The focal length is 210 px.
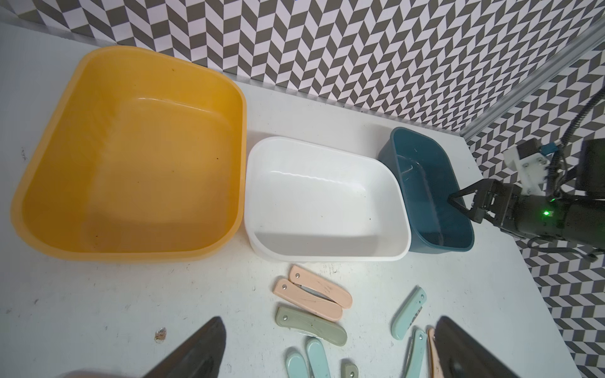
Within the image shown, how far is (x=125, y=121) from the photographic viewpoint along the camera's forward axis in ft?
0.927

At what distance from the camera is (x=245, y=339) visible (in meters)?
0.247

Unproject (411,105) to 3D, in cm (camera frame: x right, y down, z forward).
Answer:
(25.3, -25.6, 59.2)

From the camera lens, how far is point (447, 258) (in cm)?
44.4

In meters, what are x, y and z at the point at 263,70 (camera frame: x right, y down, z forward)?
(-0.115, -0.250, 0.426)

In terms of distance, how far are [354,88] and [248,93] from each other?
0.820 ft

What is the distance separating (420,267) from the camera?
402 millimetres

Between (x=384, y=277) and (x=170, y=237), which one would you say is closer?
(x=170, y=237)

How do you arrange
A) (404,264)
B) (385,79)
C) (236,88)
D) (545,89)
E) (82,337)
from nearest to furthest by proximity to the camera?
1. (82,337)
2. (236,88)
3. (404,264)
4. (385,79)
5. (545,89)

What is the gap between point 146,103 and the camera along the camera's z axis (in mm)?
302

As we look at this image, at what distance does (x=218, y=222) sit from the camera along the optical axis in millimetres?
280

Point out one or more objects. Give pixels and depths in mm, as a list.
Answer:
- sage knife (310,323): 277 mm

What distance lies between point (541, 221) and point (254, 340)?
0.415 m

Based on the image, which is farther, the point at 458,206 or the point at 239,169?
the point at 458,206

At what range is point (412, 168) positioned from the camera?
1.725 feet

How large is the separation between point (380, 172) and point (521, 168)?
22.4 centimetres

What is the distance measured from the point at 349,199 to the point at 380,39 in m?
0.309

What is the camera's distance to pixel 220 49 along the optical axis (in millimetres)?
378
